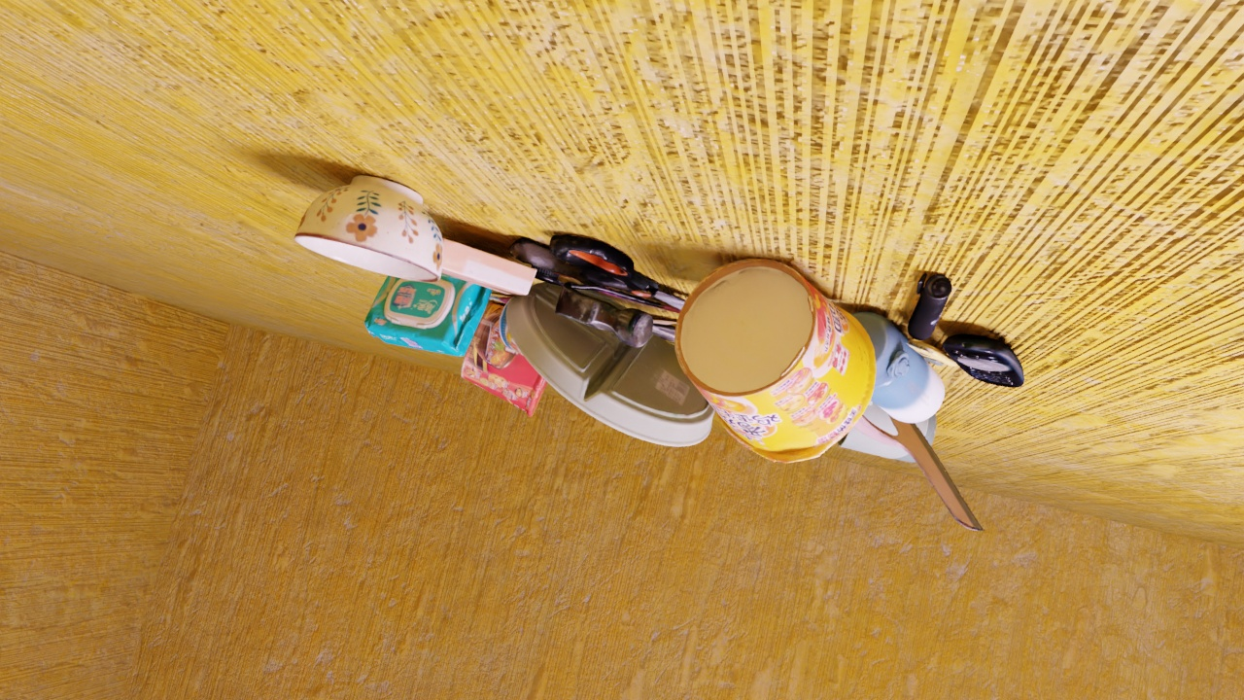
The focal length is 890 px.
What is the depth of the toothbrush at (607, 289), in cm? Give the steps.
Opposite edges: (536, 272), (678, 307)
Real span across the line of sight ≈ 14.5 cm
Apparent span = √((678 - 536)² + (307 - 272)²) = 146 px
Depth = focal length · real span / apparent span = 890 · 14.5 / 146 = 88.4 cm
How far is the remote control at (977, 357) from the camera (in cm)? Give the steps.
Opposite edges: (942, 350), (1022, 366)
Real span across the line of sight ≈ 6.8 cm
Apparent span = √((1022 - 942)² + (366 - 350)²) = 82 px
Depth = focal length · real span / apparent span = 890 · 6.8 / 82 = 73.8 cm
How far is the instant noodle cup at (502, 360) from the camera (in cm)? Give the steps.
Opposite edges: (470, 343), (545, 386)
Real span across the line of sight ≈ 11.5 cm
Apparent span = √((545 - 470)² + (386 - 343)²) = 86 px
Depth = focal length · real span / apparent span = 890 · 11.5 / 86 = 119.0 cm
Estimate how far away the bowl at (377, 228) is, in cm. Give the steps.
Opposite edges: (305, 212), (442, 254)
Real span across the line of sight ≈ 11.3 cm
Apparent span = √((442 - 305)² + (254 - 212)²) = 143 px
Depth = focal length · real span / apparent span = 890 · 11.3 / 143 = 70.3 cm
